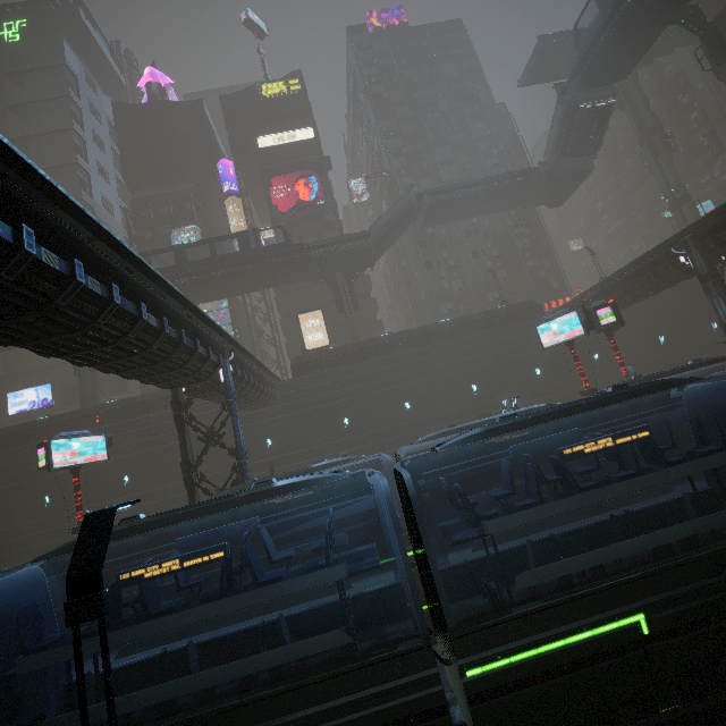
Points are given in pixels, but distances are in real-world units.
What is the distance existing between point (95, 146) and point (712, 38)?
76.0m

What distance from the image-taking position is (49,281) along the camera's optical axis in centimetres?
783

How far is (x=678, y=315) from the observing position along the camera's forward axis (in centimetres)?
3388

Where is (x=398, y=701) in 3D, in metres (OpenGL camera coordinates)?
(0.58, -5.47, -5.86)

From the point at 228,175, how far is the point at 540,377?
179 feet

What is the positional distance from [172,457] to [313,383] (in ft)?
42.6

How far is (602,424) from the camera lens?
13.9 metres

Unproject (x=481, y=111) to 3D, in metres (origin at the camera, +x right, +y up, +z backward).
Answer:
(16.28, 34.50, -49.84)

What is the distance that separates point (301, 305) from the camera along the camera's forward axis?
1740 inches

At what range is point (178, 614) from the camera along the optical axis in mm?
6215

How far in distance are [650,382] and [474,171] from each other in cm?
4938

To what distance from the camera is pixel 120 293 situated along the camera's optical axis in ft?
34.0

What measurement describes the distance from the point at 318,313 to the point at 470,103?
36.5 meters

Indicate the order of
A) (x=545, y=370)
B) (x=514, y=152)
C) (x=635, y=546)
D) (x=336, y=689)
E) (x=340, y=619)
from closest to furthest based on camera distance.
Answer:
(x=336, y=689) → (x=635, y=546) → (x=340, y=619) → (x=545, y=370) → (x=514, y=152)

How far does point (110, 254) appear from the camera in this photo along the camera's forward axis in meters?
9.87

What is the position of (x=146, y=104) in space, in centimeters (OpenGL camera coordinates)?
(-2934, 3504, -4928)

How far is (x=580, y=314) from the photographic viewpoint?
19328 millimetres

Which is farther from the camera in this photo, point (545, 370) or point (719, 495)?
point (545, 370)

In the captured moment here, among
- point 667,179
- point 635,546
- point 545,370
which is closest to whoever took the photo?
point 635,546

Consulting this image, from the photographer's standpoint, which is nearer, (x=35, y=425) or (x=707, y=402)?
(x=707, y=402)

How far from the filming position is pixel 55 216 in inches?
309

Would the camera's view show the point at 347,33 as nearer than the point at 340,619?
No

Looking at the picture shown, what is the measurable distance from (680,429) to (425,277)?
32.0 m
